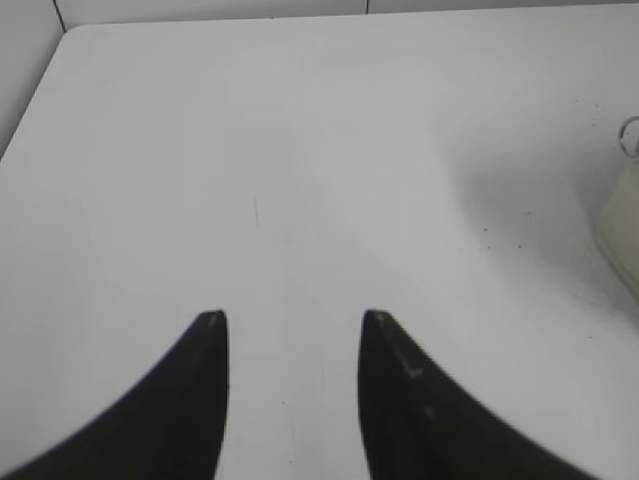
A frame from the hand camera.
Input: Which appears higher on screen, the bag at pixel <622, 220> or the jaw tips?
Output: the bag at pixel <622, 220>
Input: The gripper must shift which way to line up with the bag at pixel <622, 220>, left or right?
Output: right
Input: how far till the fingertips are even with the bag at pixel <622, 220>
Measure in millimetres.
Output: 265
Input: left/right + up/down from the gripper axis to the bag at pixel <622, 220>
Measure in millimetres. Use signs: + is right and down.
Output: 237, 78
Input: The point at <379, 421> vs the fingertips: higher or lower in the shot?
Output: lower
